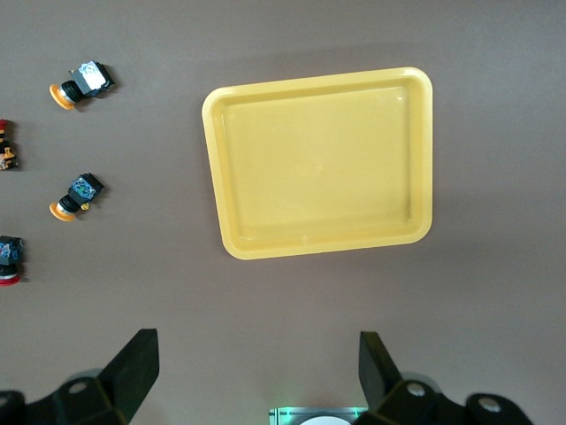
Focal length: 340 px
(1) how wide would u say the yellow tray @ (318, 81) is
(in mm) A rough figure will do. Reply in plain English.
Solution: Around 337mm across.
